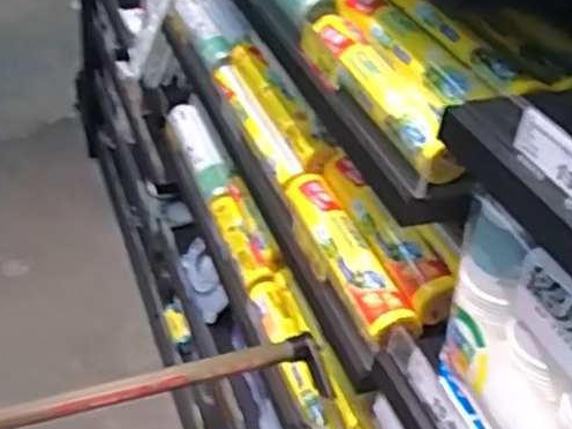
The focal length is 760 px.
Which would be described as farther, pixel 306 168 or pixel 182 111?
pixel 182 111

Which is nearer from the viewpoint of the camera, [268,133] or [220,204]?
[268,133]

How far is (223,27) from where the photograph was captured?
1335 mm

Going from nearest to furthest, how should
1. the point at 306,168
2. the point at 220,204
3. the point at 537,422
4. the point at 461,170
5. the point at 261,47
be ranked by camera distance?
1. the point at 537,422
2. the point at 461,170
3. the point at 306,168
4. the point at 261,47
5. the point at 220,204

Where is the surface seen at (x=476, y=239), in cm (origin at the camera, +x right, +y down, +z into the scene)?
(15.3, 2.0, 63.5)

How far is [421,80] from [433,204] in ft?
0.37

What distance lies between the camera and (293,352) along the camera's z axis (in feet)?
2.88

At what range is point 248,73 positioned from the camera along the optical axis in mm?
1171

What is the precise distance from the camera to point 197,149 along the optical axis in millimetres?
1391

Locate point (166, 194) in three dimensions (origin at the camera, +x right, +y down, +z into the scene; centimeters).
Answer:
(-27.6, -4.7, 173.8)

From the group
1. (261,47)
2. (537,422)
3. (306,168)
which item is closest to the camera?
(537,422)

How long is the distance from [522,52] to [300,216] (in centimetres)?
34.0

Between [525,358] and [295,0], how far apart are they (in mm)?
494

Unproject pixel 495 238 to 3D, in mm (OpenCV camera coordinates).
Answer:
(164, 18, 623)

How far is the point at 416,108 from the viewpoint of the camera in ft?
2.26

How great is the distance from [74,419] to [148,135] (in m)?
0.69

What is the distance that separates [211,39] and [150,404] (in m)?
0.88

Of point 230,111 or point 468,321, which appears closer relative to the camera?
point 468,321

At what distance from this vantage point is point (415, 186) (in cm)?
66.0

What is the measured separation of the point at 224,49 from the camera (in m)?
1.24

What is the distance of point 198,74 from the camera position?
1.24m

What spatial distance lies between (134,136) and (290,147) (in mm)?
1124

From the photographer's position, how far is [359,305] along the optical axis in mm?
806
